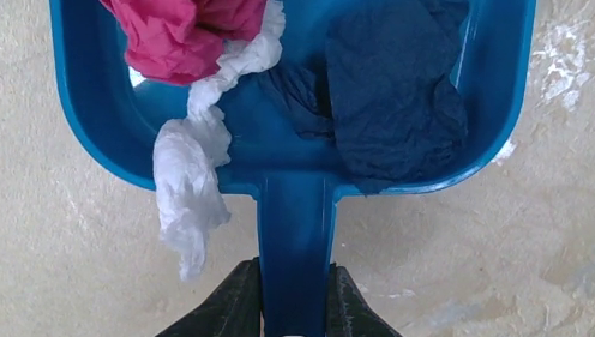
Give me the depth of point (43, 286). Use millimetres. Digits only.
=> 179
Find the distance between point (311, 145) and the camera. Use millimetres. Digits only.
=> 149
depth from camera for point (326, 94)
Use millimetres. Digits only.
=> 148
What distance is there between point (290, 115) and point (311, 145) (millimetres)? Digits only.
=> 11
How far away from the viewer does point (290, 115) sit (millimetres)? Digits only.
=> 144
